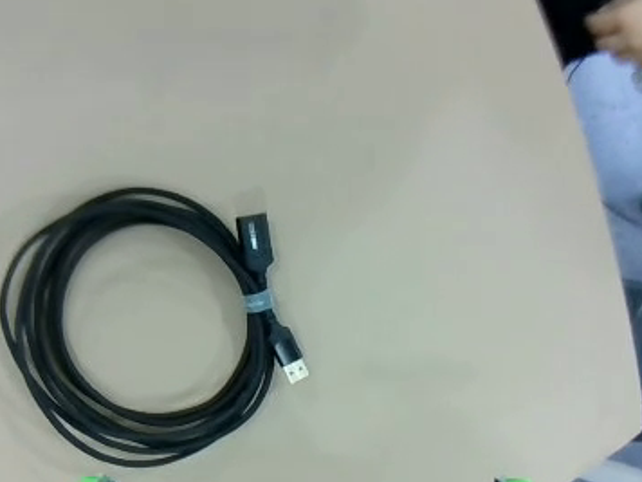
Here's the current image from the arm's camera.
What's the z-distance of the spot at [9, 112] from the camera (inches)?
13.7 inches

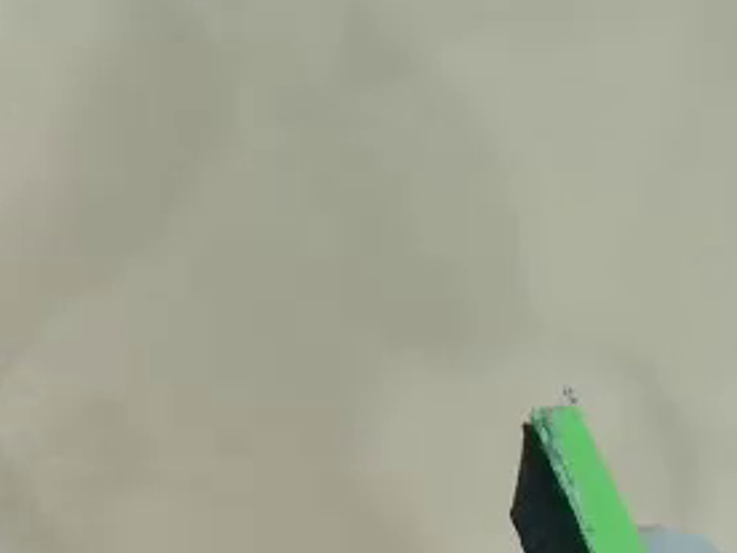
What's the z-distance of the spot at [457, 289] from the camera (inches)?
9.6 inches

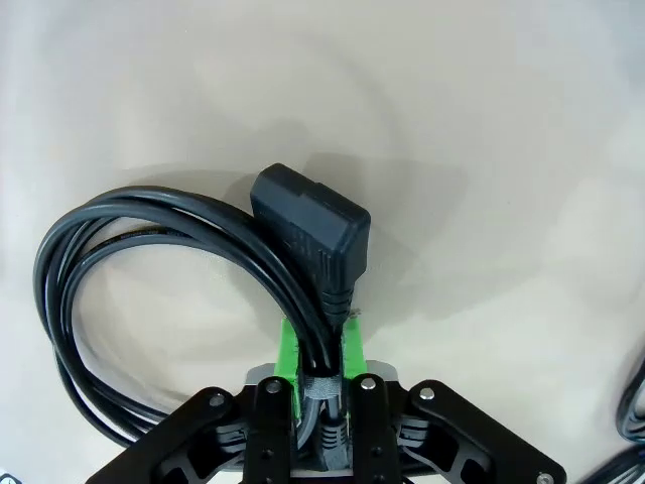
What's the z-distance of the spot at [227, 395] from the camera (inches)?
3.8 inches

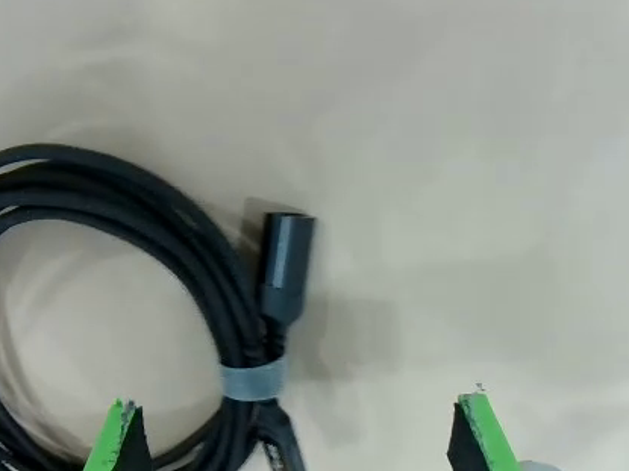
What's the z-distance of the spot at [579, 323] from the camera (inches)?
7.1 inches

